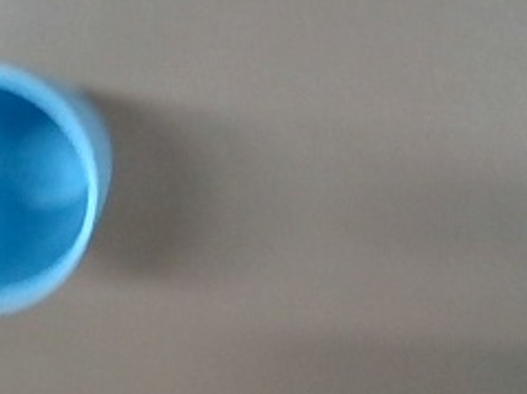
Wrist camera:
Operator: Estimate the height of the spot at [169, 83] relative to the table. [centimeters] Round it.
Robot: 0
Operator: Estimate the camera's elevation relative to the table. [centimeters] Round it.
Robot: 38
